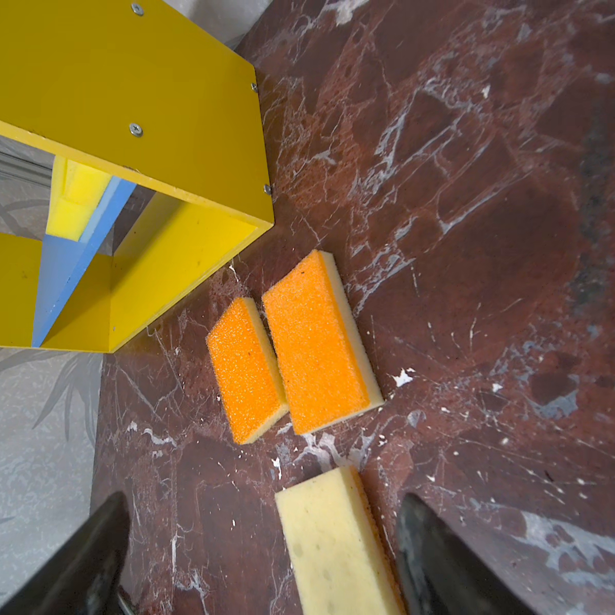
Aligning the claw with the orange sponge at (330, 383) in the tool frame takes 5 centimetres to the right and 6 centimetres down.
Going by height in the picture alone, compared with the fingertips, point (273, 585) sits lower.
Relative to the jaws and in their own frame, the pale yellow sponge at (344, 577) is 6 centimetres to the right, 15 centimetres down and 6 centimetres forward.
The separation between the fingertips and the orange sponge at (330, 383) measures 15 centimetres.
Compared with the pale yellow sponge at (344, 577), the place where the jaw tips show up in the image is higher.
